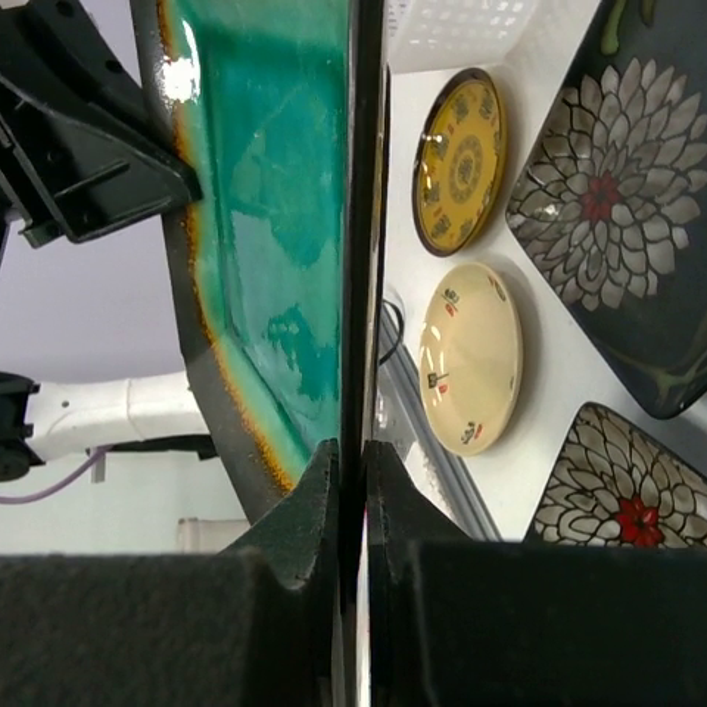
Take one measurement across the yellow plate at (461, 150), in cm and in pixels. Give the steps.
Physical span ≈ 14.6 cm
Opposite edges: (437, 253), (483, 72)
Apparent span = √((483 - 437)² + (253 - 72)²) = 187 px
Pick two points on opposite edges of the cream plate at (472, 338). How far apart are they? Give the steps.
Physical span ≈ 14.6 cm
Opposite edges: (471, 264), (471, 454)
Apparent span = 454 - 264 = 190 px
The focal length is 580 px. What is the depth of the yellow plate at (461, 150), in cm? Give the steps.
Distance = focal length × physical span / apparent span = 580 × 14.6 / 187 = 45.3 cm
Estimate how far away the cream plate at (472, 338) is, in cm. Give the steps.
Distance = focal length × physical span / apparent span = 580 × 14.6 / 190 = 44.6 cm
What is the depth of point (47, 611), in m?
0.032
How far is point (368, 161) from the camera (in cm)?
8.3
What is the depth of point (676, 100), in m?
0.278
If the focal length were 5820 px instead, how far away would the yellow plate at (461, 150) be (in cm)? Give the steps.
Distance = focal length × physical span / apparent span = 5820 × 14.6 / 187 = 454.4 cm
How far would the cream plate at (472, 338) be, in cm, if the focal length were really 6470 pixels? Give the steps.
Distance = focal length × physical span / apparent span = 6470 × 14.6 / 190 = 497.2 cm
